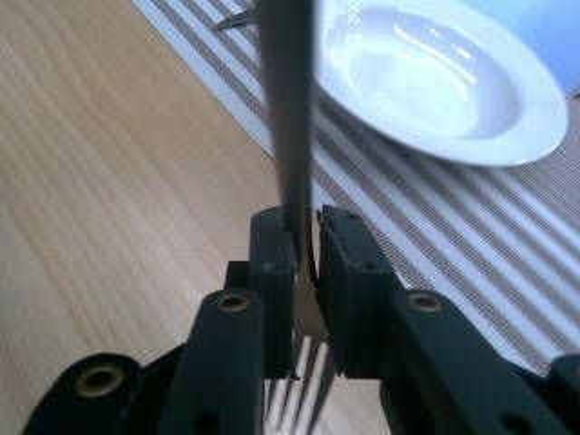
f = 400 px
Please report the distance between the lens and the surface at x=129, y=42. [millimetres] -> 281 millimetres
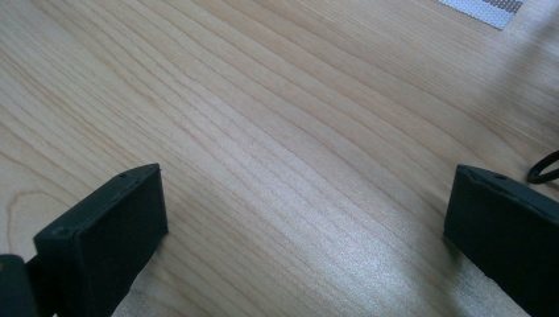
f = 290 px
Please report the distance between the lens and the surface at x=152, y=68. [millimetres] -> 129 millimetres
